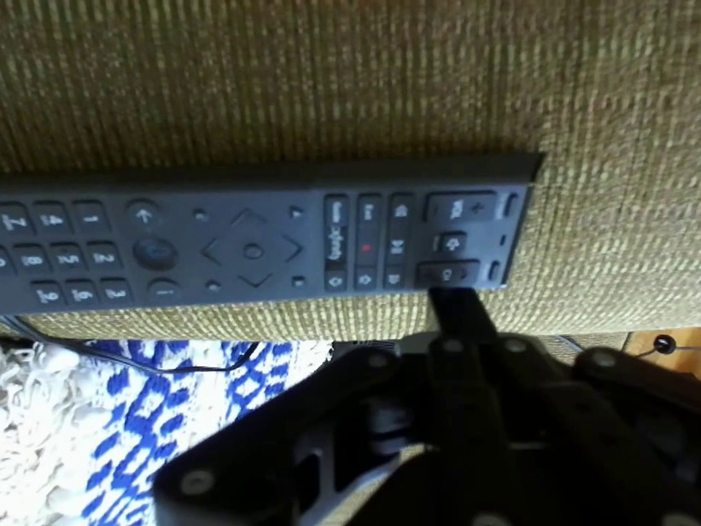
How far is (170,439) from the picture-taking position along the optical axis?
363mm

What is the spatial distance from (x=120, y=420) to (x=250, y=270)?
19.3cm

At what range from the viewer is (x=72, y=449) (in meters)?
0.263

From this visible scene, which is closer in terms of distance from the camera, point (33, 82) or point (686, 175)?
point (33, 82)

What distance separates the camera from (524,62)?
150 mm

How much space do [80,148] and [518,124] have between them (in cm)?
12.8

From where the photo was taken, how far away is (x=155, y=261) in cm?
15.3

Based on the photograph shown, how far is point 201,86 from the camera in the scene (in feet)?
0.487

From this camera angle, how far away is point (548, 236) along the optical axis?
0.597 ft

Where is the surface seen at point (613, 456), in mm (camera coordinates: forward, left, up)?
(84, -41, -30)

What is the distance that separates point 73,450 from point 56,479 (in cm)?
1.7

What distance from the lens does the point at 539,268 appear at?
0.629 feet

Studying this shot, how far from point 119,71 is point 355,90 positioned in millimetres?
65

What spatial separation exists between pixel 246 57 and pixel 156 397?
0.808ft

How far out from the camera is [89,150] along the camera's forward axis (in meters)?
0.155

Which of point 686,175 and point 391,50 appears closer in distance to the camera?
point 391,50

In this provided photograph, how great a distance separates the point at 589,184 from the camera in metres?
0.169

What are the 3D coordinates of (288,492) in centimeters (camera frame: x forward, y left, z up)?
(8.6, 1.0, -3.7)

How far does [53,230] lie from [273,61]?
0.243 ft

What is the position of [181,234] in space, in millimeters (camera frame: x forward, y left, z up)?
(147, 46, 8)
